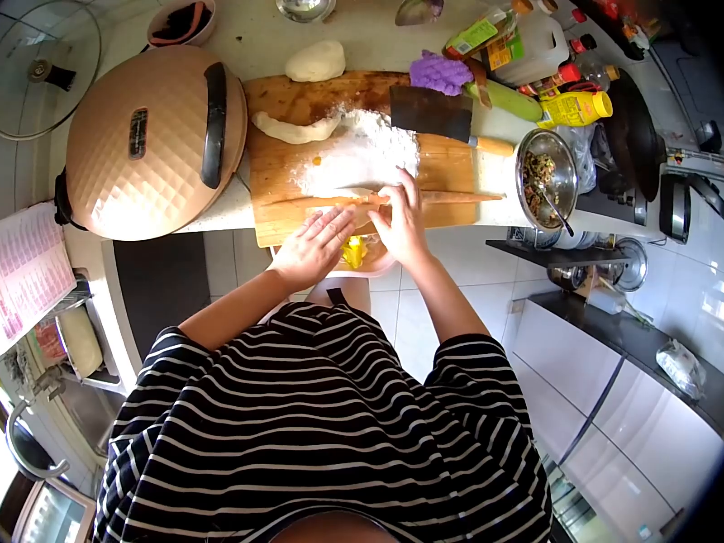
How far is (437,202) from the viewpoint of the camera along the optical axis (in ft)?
1.55

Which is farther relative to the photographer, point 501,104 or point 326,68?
point 501,104

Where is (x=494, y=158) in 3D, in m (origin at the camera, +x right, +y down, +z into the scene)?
(0.285, -0.232, 0.503)

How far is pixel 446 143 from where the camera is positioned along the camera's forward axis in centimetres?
45.2

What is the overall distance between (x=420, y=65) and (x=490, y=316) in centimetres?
156.4

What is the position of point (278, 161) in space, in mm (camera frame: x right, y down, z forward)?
(-132, -179, 412)

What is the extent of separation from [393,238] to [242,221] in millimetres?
255

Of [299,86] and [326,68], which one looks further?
[299,86]

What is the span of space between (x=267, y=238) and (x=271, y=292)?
0.379 ft

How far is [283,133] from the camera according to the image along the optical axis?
14.97 inches

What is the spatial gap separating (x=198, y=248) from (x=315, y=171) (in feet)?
2.99

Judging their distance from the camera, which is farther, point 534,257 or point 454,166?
point 534,257

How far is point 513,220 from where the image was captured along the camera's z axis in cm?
55.3

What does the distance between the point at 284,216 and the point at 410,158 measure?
239 millimetres

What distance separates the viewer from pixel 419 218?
41.7 cm

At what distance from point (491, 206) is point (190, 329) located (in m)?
0.58

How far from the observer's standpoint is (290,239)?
41.1 centimetres

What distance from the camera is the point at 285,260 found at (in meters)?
0.40

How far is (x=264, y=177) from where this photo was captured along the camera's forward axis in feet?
1.35

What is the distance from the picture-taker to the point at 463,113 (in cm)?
42.4

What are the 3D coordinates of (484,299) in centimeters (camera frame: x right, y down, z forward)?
(77.9, 17.8, 163.2)

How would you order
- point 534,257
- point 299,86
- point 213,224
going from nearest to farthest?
point 299,86 < point 213,224 < point 534,257

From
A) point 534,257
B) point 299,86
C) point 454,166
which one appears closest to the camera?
point 299,86
